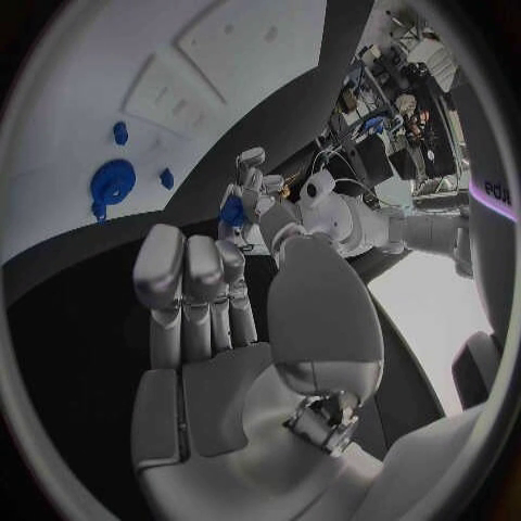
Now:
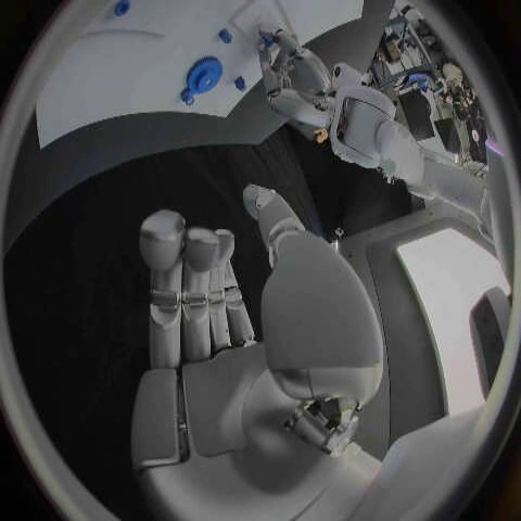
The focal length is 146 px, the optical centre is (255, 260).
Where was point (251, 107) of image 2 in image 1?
[194, 192]
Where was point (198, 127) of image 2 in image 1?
[131, 225]
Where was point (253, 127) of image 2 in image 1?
[203, 207]
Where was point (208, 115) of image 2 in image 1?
[140, 213]
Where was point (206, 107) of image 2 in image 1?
[134, 208]
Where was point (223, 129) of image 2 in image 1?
[165, 218]
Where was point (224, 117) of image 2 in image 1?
[162, 209]
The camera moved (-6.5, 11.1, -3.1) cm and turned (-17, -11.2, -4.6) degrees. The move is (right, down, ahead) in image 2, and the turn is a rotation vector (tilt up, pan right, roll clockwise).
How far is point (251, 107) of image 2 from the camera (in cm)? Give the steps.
Match in image 1: (194, 192)
Lens distortion: too large to triangulate
Depth ≈ 34.3 cm
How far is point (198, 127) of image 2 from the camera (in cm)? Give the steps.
Match in image 1: (131, 225)
Lens distortion: too large to triangulate
Depth ≈ 29.2 cm
